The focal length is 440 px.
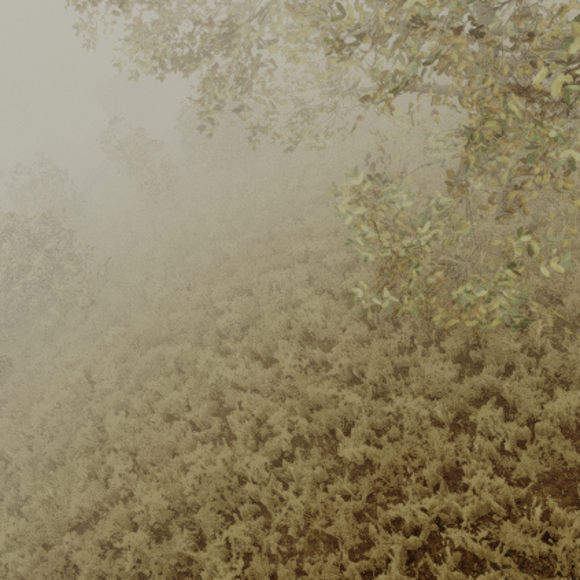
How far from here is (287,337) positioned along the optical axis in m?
9.81

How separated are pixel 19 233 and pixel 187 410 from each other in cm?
972

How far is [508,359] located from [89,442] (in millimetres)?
8241

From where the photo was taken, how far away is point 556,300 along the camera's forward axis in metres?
8.07

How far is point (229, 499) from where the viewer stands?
21.8 feet

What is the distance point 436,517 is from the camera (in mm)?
6022

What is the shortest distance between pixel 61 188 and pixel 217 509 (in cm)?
1829

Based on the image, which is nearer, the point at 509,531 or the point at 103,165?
the point at 509,531

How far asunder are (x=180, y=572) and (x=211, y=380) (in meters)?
3.39

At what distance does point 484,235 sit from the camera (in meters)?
9.72

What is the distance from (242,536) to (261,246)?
311 inches

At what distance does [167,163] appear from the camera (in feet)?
62.2

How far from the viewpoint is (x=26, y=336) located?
13.8 m

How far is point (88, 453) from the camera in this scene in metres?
9.25

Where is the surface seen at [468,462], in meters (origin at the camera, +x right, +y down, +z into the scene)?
(2.30, 2.24, 6.06)

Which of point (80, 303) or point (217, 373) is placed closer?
point (217, 373)

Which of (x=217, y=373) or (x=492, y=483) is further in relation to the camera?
(x=217, y=373)

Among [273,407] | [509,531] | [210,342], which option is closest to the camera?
[509,531]

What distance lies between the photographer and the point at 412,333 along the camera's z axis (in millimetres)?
8181

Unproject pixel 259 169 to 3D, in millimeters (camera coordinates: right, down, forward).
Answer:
(-1320, -5062, 18070)

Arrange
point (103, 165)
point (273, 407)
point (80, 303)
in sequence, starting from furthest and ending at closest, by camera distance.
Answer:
point (103, 165), point (80, 303), point (273, 407)

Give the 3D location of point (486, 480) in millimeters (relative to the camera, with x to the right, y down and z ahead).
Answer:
(2383, 2335, 5736)

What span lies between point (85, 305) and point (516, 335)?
12296 millimetres
